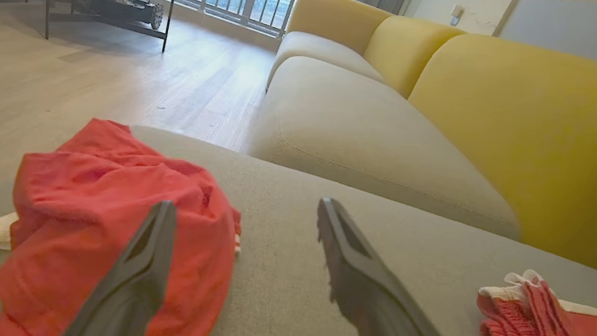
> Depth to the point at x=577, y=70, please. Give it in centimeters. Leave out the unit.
91.7
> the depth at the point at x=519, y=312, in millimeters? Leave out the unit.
319
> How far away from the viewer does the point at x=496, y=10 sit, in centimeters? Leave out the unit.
192.4
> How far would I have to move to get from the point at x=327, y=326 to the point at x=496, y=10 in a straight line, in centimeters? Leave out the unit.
210.6
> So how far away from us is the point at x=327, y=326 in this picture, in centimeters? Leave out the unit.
27.0
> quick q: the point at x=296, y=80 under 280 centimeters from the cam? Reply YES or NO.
YES
